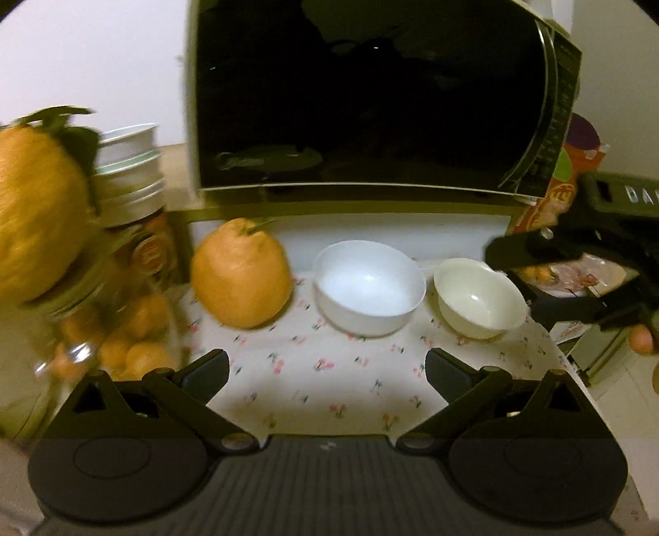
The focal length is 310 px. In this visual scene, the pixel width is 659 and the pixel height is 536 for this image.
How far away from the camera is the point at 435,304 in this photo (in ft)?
1.096

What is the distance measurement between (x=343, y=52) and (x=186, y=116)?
131 mm

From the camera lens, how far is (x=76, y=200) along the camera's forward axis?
4.57 inches

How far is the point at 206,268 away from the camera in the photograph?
239 mm

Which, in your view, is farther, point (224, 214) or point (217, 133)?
point (224, 214)

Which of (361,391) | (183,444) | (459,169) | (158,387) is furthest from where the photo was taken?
(459,169)

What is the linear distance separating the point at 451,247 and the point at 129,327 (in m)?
0.403

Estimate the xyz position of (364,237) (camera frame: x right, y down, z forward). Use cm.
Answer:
(4.5, -5.1, 36.6)

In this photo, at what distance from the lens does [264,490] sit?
0.144 ft

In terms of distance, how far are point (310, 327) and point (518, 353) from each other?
23.0 centimetres

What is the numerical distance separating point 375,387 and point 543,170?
0.344 metres

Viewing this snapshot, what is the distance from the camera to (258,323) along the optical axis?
266 mm

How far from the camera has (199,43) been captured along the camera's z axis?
0.157 meters

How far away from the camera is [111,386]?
0.071 m

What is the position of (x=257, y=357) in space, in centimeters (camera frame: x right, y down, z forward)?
(-5.9, 6.6, 25.2)

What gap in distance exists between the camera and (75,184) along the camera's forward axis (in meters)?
0.116

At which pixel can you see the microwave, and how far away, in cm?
(370,95), 21.5 cm

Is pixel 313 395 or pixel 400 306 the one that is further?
pixel 400 306
